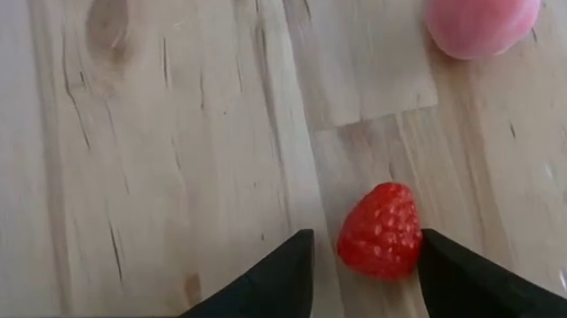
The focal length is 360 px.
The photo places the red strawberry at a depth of 10 cm.
